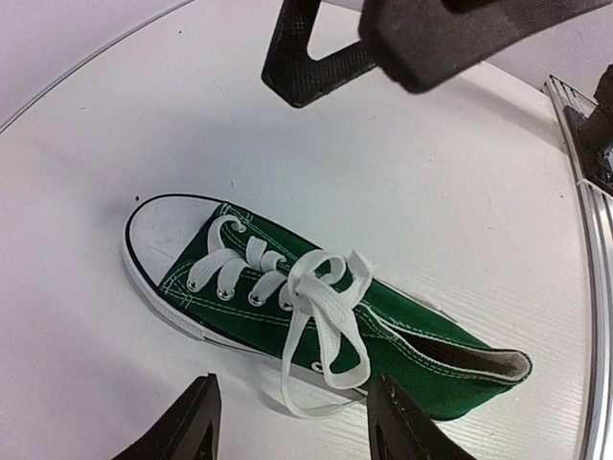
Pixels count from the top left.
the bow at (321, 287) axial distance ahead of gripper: 4.5 cm
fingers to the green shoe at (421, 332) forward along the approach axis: 5.8 cm
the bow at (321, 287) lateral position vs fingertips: right: 0.9 cm
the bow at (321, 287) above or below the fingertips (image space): above
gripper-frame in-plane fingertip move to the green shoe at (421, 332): right: 6.6 cm, down: 3.4 cm
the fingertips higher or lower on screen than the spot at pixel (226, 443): higher
